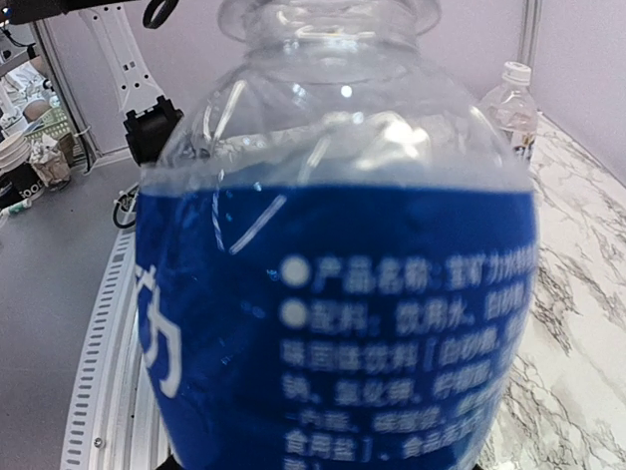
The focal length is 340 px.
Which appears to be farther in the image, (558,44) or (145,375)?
(558,44)

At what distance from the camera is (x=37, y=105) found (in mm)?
884

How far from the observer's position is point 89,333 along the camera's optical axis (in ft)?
1.11

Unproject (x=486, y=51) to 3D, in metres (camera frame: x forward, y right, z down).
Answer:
(0.637, 0.398, -0.413)

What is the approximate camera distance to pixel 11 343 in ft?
1.07

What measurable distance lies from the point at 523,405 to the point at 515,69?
1.042 feet

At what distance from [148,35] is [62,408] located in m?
0.63

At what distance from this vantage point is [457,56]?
2.108 ft

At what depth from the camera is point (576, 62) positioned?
49.0cm

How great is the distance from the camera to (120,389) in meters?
0.29

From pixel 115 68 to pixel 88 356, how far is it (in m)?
0.36

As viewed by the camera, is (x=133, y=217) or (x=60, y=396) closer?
(x=60, y=396)

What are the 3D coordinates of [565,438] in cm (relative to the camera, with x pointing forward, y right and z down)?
(20.7, 22.2, 17.7)

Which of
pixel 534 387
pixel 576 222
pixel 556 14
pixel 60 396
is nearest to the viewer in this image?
pixel 534 387

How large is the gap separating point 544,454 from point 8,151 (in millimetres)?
934

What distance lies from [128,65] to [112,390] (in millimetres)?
392

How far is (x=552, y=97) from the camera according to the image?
598 mm

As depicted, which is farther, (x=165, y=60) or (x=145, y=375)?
(x=165, y=60)

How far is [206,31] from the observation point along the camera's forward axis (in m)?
0.55

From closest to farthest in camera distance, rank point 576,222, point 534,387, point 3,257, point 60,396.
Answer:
point 534,387, point 60,396, point 576,222, point 3,257

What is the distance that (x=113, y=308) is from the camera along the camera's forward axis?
36.4cm

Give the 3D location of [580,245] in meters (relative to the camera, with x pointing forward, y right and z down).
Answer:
(0.354, 0.348, 0.015)

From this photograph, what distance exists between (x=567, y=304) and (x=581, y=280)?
1.84 inches
